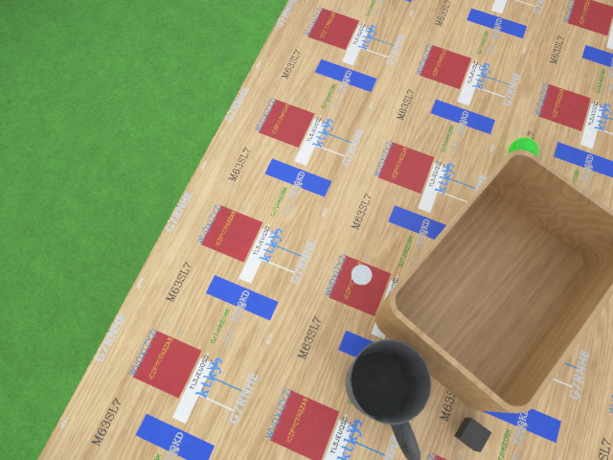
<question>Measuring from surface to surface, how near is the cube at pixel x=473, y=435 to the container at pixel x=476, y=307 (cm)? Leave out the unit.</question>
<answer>1</answer>
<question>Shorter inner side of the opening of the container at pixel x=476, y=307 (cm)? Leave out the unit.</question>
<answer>15</answer>
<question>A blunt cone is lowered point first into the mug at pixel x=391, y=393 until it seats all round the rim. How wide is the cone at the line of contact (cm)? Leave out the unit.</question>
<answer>7</answer>
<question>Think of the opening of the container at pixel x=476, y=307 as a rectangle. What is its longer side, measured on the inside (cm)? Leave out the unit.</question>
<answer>22</answer>
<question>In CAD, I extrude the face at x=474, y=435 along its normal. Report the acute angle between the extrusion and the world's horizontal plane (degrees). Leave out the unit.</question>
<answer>90</answer>
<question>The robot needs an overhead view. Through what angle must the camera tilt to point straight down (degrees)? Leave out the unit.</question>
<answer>19</answer>
